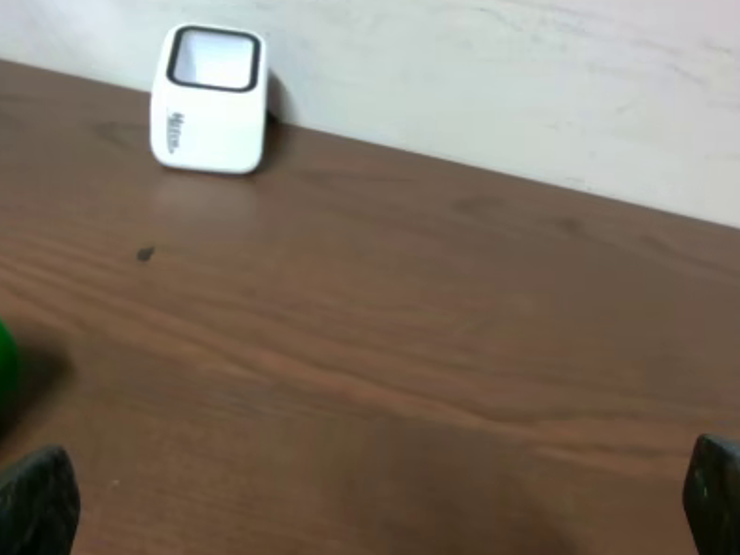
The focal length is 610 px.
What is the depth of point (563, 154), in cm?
56.4
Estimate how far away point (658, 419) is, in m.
0.338
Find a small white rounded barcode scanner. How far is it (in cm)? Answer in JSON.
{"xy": [212, 71], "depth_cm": 49.4}
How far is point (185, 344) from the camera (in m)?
0.329
